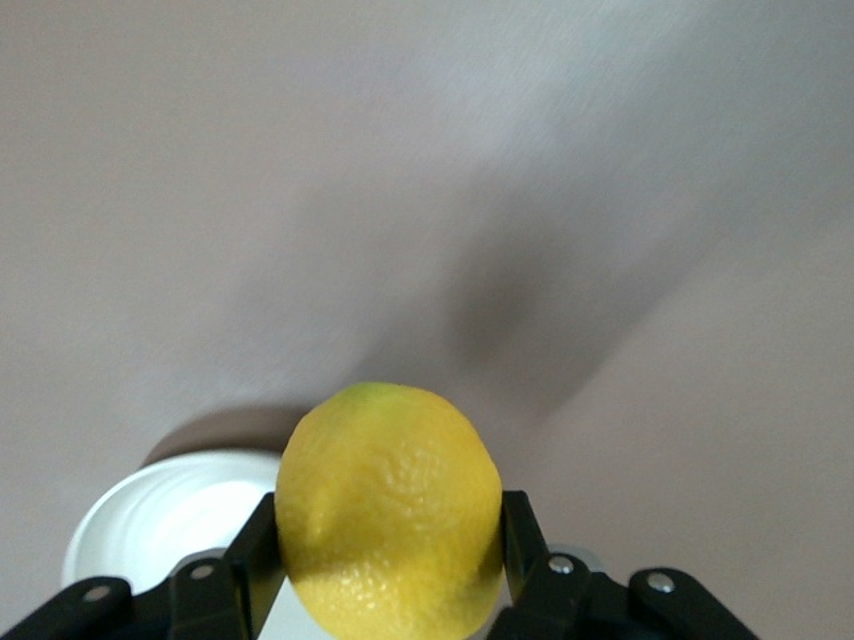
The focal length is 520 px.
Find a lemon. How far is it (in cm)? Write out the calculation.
Position in the image: (390, 483)
Edges: (276, 511), (499, 511)
Apparent span = 499 - 276 = 223 px
Actual span ~ 5.8 cm
Distance from the camera = focal length * actual span / apparent span = 520 * 5.8 / 223 = 13.5 cm
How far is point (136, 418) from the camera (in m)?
0.264
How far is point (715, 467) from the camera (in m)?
0.243
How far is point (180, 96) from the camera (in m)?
0.220
